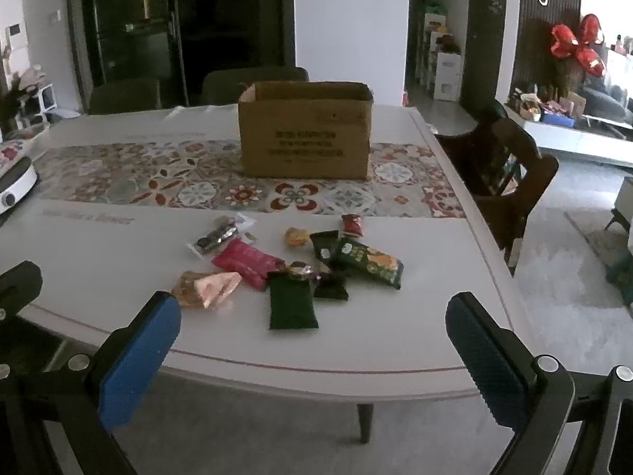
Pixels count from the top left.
Query: If this photo were printed on thin paper and held up to a light, would the dark green packet located at (350, 253) look to the right or left of the pink packet located at (243, 258) when seen from the front?
Result: Right.
Query: If I tell a helper to swap the dark green packet located at (350, 253) with the pink packet located at (243, 258), in which direction would they carry the pink packet located at (243, 258) across the image, left or right?
Result: Right.
